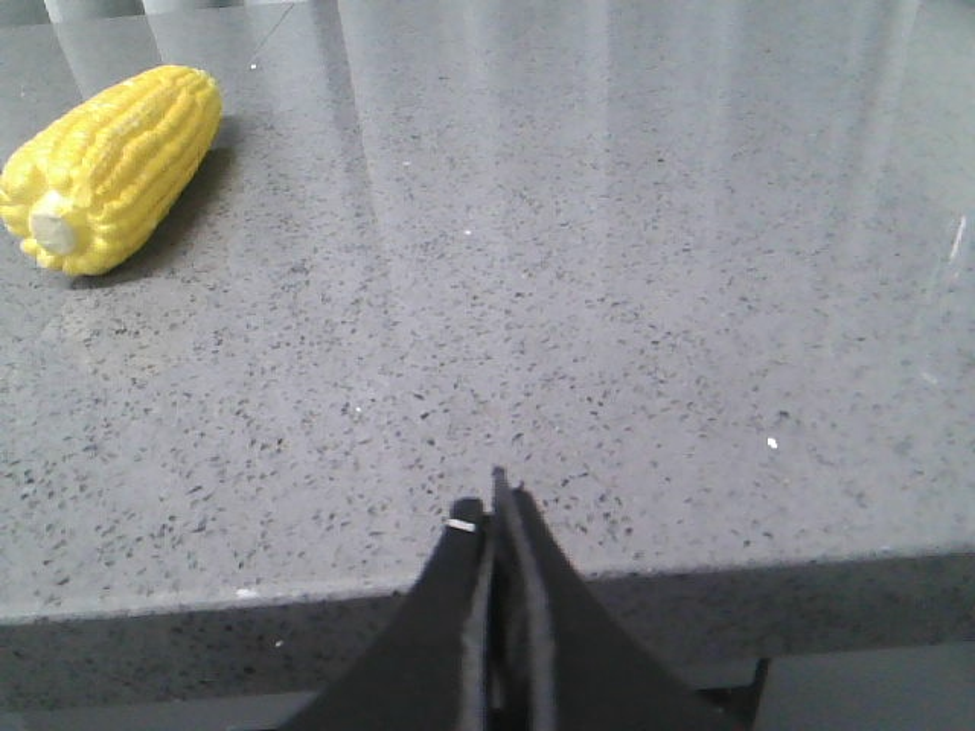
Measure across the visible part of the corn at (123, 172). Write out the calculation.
Actual size ≈ 5.6 cm
Edges: (77, 107), (158, 221)
Size in pixels = √((158 - 77)² + (221 - 107)²) = 140 px
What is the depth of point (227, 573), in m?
0.172
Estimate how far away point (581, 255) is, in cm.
27.6
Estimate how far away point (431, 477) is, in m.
0.191
